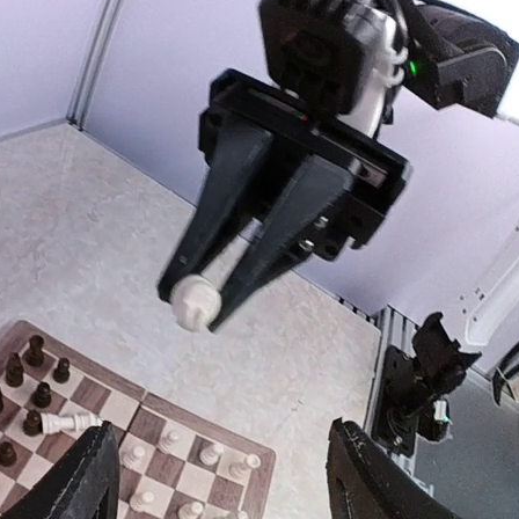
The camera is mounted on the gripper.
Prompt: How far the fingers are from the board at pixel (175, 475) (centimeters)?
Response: 26.9 centimetres.

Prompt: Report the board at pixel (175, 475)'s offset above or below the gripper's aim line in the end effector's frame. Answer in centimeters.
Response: 23.2 centimetres down.

